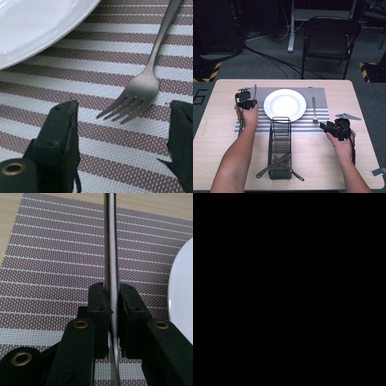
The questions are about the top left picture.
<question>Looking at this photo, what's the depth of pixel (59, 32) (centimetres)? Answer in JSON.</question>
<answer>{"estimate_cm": 20.7}</answer>
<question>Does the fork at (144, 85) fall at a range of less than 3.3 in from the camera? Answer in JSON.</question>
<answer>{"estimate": false}</answer>
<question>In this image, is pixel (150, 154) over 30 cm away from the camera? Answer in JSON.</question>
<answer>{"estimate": false}</answer>
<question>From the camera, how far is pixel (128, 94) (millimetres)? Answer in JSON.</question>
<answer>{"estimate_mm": 191}</answer>
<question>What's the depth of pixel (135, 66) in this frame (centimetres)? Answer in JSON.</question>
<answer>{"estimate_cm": 21.0}</answer>
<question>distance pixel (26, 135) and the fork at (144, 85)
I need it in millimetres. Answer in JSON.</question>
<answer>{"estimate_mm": 92}</answer>
